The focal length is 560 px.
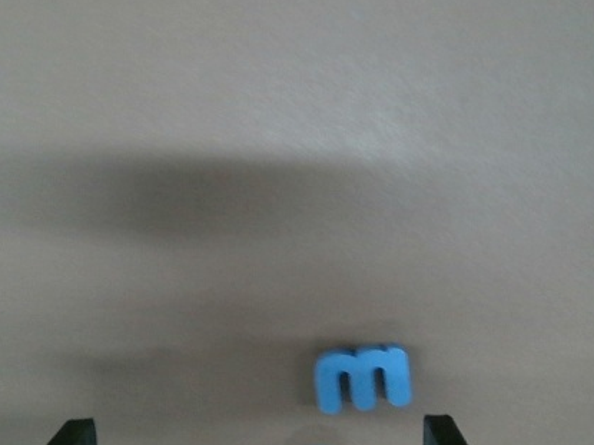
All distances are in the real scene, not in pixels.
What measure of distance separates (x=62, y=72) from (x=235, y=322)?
0.118 m

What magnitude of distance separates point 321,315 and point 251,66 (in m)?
0.101

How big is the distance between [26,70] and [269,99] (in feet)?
0.308

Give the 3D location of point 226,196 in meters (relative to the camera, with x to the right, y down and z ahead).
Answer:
(-0.027, -0.010, 0.216)

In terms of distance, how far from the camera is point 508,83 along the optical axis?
0.211 metres

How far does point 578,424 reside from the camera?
22.5 centimetres

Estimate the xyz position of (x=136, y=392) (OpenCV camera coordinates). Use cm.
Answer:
(-6.5, 6.9, 22.4)

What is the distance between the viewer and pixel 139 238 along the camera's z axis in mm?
218

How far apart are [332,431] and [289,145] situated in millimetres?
117

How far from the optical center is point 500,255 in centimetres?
21.8

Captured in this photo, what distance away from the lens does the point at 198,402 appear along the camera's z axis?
22.5 centimetres

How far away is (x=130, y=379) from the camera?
22.3cm

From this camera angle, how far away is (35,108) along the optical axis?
21.2cm

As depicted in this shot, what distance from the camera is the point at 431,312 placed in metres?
0.221

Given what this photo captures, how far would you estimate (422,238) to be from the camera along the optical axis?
218mm

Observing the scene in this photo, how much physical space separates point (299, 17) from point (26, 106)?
0.110m

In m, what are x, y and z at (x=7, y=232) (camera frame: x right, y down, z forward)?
(-0.114, 0.004, 0.217)

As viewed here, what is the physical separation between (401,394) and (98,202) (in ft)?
0.460
